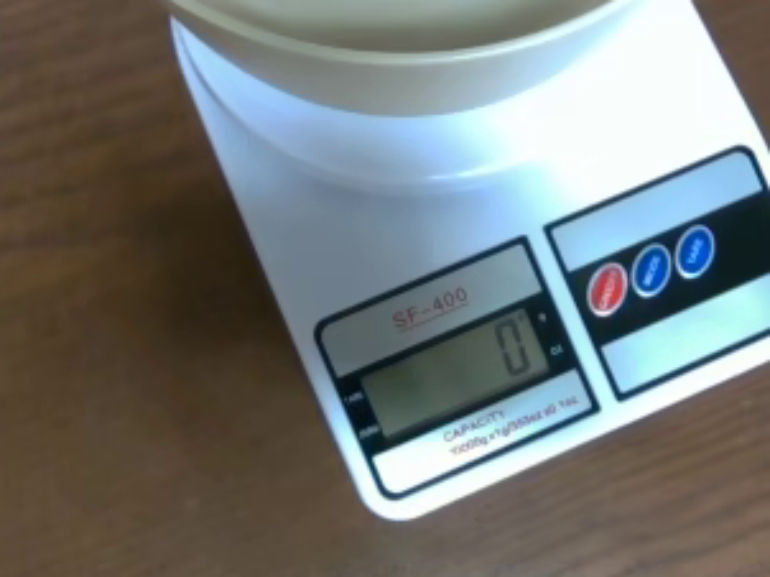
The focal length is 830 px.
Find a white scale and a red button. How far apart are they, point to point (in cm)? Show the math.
White scale: pixel (541, 259), depth ≈ 24.1 cm
Red button: pixel (608, 284), depth ≈ 24.1 cm
Offset in the image plane ≈ 2.1 cm
Depth offset = 24.1 - 24.1 = 0.0 cm
Total distance = sqrt(offset in the image plane^2 + depth offset^2) = sqrt(2.1^2 + 0.0^2) = 2.1 cm
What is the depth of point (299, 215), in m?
0.24
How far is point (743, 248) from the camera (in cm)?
24.4
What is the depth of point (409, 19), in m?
0.24
